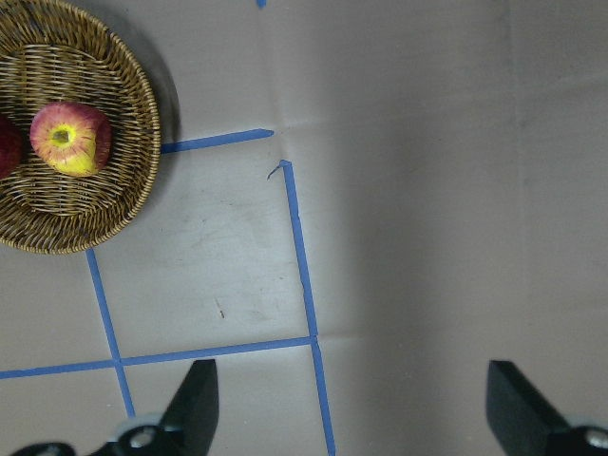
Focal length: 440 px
From where the camera sits, does the spot at x=212, y=362 lie nearer than the spot at x=49, y=424?
a. Yes
b. No
a

From where the camera sits, does the spot at x=166, y=415 lie nearer than the spot at x=404, y=138?
a. No
b. Yes
b

Tell me how far into the scene the spot at x=521, y=288 sits, measured from the camera.
a. 48.4 centimetres
b. 30.6 centimetres
a

How far into the scene is the spot at x=359, y=290, counting from the camera?
a. 186.0 centimetres
b. 94.8 centimetres
c. 48.3 centimetres
c

how far apart the spot at x=359, y=290 and the spot at x=49, y=424
a. 24.5 centimetres
b. 41.3 centimetres
b

For the log: distance between the spot at x=212, y=362 and the spot at x=347, y=252?
a. 34.4 centimetres
b. 56.9 centimetres
c. 20.8 centimetres
a

